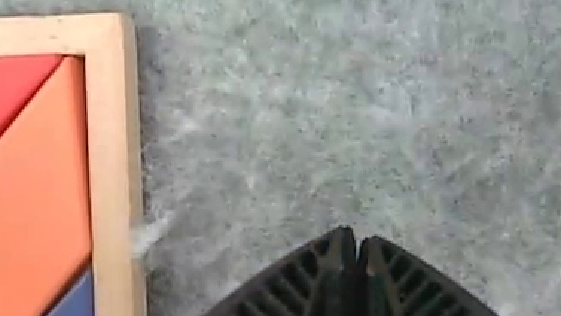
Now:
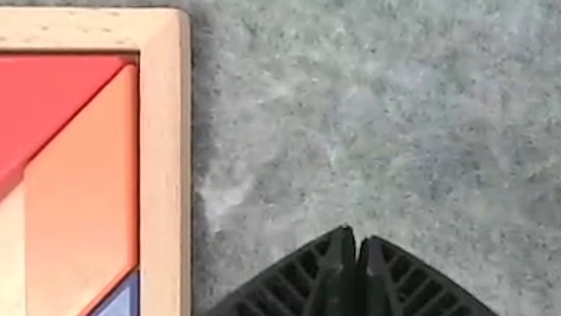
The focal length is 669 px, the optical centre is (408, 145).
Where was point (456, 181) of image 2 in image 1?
[376, 190]
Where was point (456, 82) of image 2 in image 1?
[364, 93]
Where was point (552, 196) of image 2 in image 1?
[474, 191]
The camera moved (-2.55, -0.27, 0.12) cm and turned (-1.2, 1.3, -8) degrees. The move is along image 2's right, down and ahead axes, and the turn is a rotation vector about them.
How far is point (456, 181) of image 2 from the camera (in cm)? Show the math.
Match in image 1: (376, 190)
Lens distortion: small
Corrected for the turn = (376, 190) rotated by (1.2, -1.3, 8) degrees = (356, 170)
Disparity in x = 356 - 456 = -100 px
Pixels from centre = 356 - 408 = -52 px
Depth = (focal length * move right - pixels from centre * move ahead) / disparity = (669 * (-2.55) - (-52) * 0.12) / (-100) = (-1705.95 - (-6.24)) / (-100) = -1699.71 / (-100) = 17.0 cm
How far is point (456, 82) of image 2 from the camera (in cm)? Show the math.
Match in image 1: (364, 93)
Lens distortion: small
Corrected for the turn = (364, 93) rotated by (1.2, -1.3, 8) degrees = (357, 72)
Disparity in x = 357 - 456 = -99 px
Pixels from centre = 357 - 408 = -51 px
Depth = (focal length * move right - pixels from centre * move ahead) / disparity = (669 * (-2.55) - (-51) * 0.12) / (-99) = (-1705.95 - (-6.12)) / (-99) = -1699.83 / (-99) = 17.2 cm
